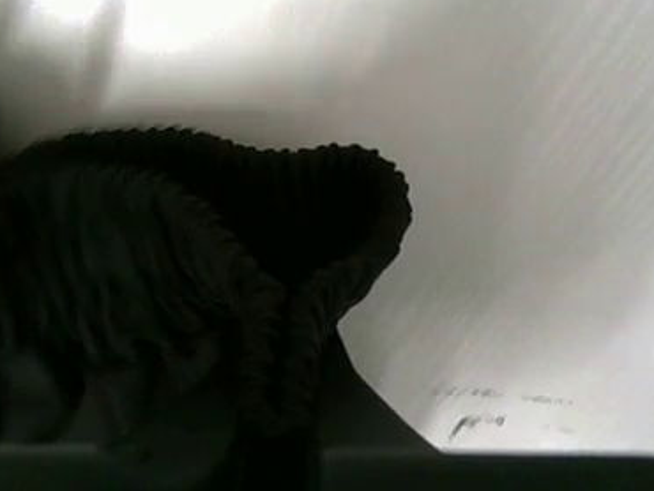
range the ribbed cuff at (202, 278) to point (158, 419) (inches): 2.0
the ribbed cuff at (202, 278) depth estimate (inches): 5.4
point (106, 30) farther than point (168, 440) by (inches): 1.8
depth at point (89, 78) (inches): 5.1
